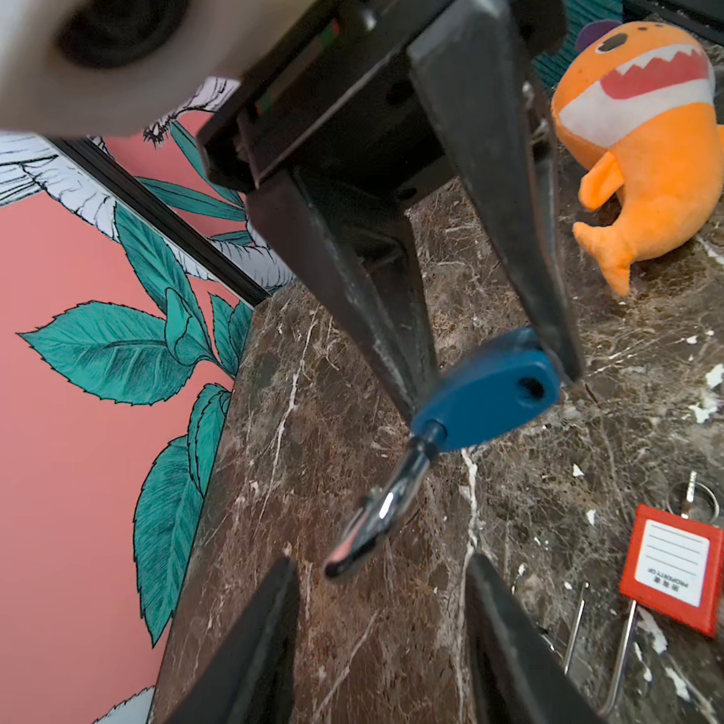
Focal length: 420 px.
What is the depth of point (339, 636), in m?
0.327
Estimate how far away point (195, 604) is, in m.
0.451
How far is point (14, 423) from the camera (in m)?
0.461
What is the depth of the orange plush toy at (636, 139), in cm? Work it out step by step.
Physical size ≈ 17.2 cm
Opposite edges: (577, 57), (700, 228)
Apparent size = √((700 − 577)² + (228 − 57)²) = 211 px
Depth = focal length × physical size / apparent size = 420 × 17.2 / 211 = 34.2 cm
